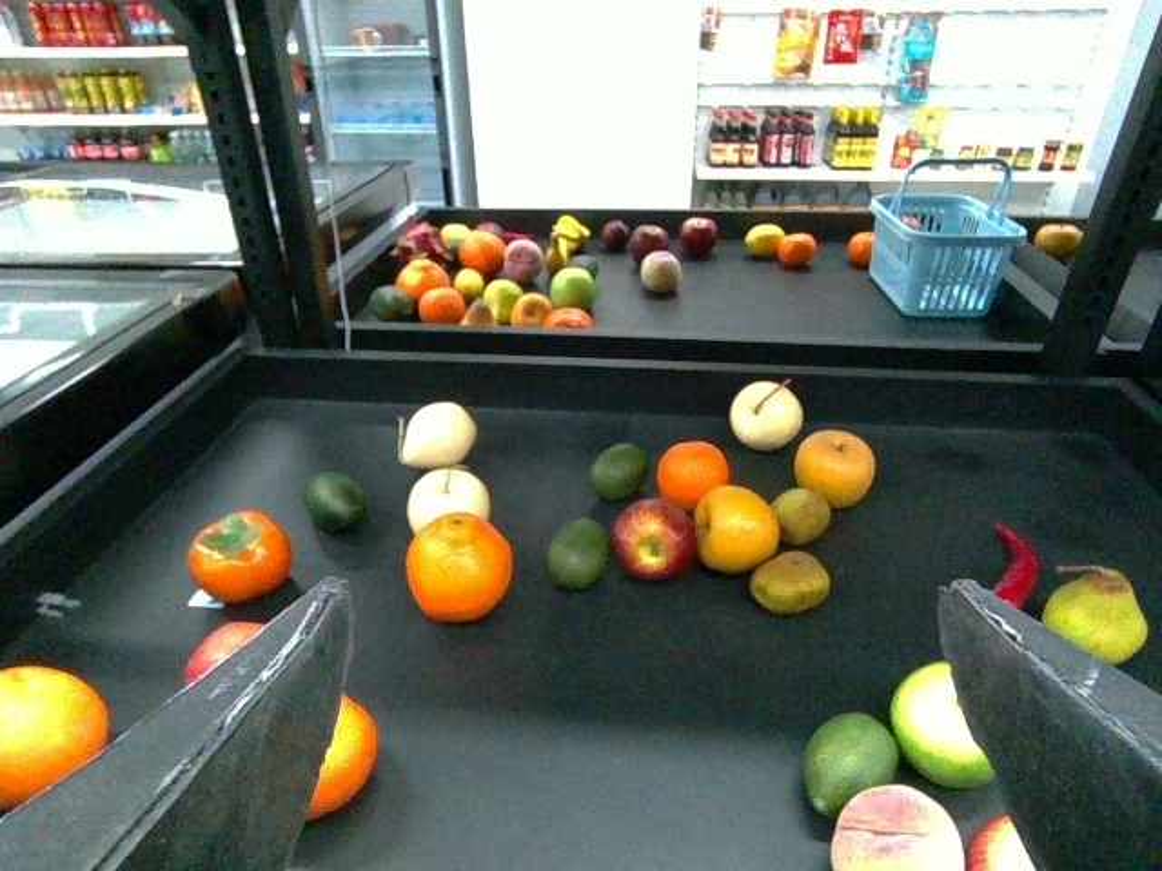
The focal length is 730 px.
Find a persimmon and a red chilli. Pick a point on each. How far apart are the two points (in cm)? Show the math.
Persimmon: at (240, 556), depth ≈ 66.2 cm
Red chilli: at (1019, 563), depth ≈ 68.1 cm
Offset across the image ≈ 73.0 cm
Depth offset = 68.1 − 66.2 = 1.9 cm
Straight-line distance = √(offset across the image² + depth offset²) = √(73.0² + 1.9²) = 73.0 cm
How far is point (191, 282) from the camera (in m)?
1.037
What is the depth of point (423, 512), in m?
0.725
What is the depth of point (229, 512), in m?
0.811
